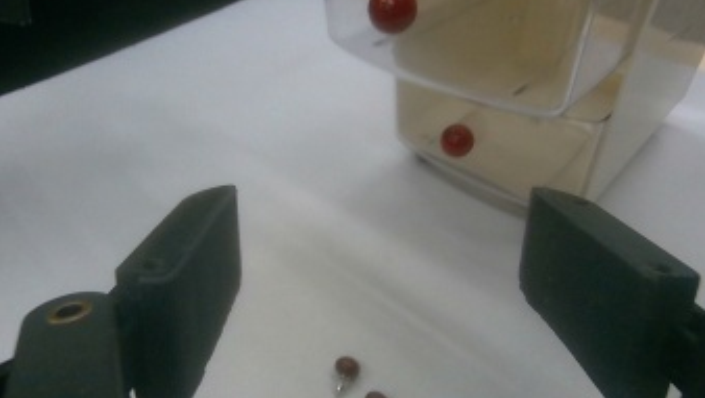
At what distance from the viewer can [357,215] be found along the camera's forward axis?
0.282 m

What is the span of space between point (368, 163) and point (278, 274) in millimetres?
108

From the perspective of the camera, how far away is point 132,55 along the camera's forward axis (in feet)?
1.612

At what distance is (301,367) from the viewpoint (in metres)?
0.210

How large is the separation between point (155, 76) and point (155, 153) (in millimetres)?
142

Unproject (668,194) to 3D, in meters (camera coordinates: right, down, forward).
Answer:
(0.189, -0.003, 0.275)

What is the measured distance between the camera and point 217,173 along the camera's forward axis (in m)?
0.323

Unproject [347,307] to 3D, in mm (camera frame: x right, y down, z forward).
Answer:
(-3, 55, 233)

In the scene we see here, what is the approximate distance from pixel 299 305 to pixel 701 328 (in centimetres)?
19.0

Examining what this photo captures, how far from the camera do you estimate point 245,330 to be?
22.6 centimetres

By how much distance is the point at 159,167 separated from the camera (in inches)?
13.18

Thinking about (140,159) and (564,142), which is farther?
(140,159)

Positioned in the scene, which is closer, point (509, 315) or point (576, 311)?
point (576, 311)

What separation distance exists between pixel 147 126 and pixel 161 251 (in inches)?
13.79

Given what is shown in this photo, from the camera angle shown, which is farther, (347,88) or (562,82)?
(347,88)

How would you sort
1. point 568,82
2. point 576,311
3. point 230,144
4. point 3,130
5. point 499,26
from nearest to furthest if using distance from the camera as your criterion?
point 576,311 < point 568,82 < point 499,26 < point 230,144 < point 3,130

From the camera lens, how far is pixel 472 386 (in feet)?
0.652

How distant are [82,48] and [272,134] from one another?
0.459 meters

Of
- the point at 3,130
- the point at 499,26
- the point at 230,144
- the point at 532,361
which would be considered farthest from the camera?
the point at 3,130

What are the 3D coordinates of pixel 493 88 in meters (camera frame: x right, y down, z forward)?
(0.051, -0.040, 0.164)

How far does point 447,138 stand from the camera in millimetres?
235

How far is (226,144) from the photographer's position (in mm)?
351

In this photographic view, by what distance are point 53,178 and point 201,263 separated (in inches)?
13.04
